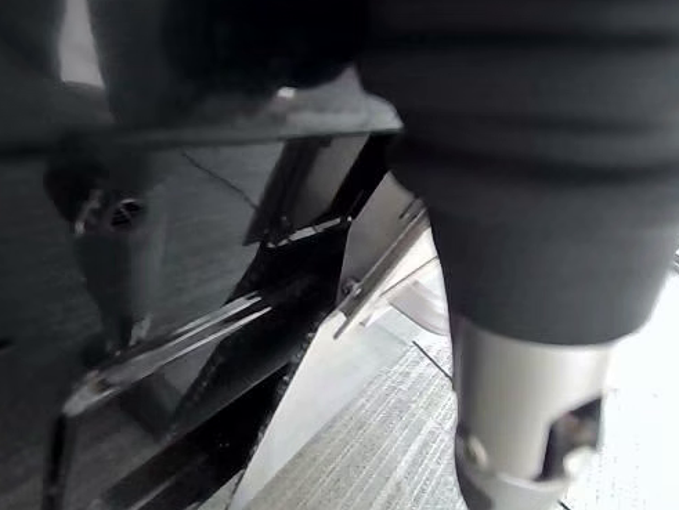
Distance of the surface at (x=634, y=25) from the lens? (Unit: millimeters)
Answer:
113mm
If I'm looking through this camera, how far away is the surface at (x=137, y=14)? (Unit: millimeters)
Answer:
107mm
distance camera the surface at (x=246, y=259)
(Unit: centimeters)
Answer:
21.5cm
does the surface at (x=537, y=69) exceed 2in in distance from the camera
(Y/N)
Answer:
Y
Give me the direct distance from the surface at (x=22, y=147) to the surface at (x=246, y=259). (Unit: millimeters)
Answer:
114mm
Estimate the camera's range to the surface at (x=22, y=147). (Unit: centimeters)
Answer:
11.2cm
